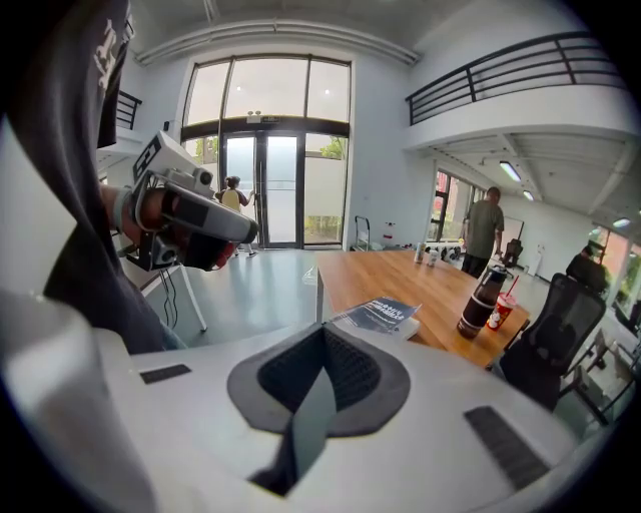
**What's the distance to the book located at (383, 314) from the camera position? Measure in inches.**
The book located at (383, 314) sits about 16.7 in away.

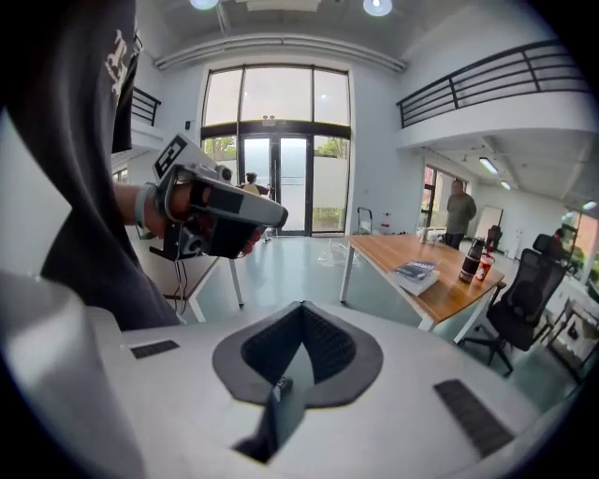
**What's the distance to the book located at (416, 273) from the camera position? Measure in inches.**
The book located at (416, 273) sits about 21.1 in away.

